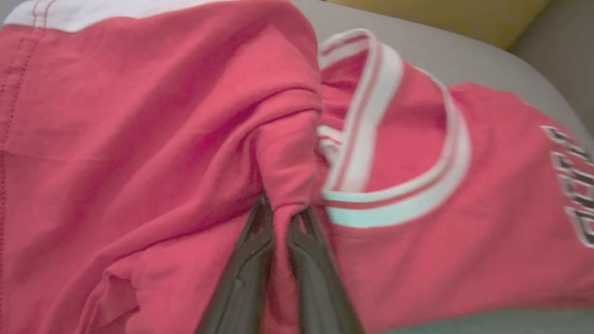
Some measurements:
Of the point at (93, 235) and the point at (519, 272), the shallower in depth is the point at (93, 235).
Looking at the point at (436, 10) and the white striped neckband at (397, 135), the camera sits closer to the white striped neckband at (397, 135).
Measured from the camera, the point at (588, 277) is 15 centimetres away.
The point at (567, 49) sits 40 centimetres from the camera.
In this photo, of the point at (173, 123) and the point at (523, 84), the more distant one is the point at (523, 84).
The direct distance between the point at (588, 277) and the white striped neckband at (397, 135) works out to 12 centimetres.
